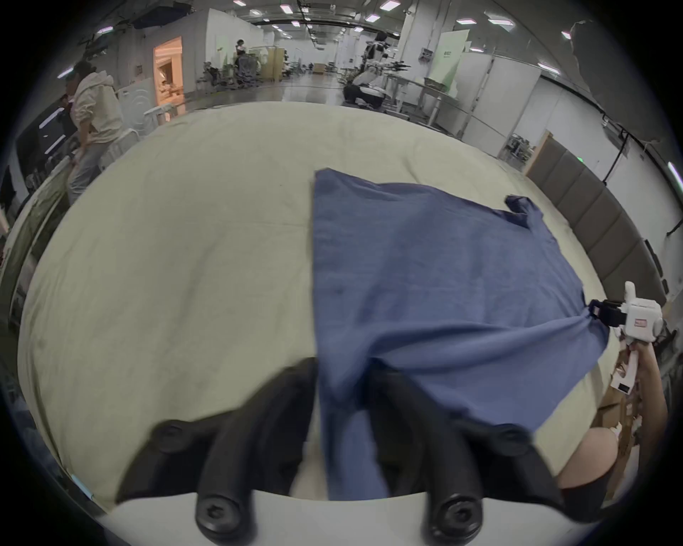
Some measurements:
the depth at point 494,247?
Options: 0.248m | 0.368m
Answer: 0.248m
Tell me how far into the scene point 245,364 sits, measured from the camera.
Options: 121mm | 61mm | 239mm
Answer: 121mm
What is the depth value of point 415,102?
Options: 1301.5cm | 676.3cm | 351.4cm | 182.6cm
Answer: 351.4cm
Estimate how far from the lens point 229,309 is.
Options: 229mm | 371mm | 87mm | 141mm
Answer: 141mm
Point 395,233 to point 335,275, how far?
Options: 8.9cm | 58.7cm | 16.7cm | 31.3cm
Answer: 8.9cm
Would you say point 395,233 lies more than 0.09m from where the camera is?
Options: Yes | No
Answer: Yes
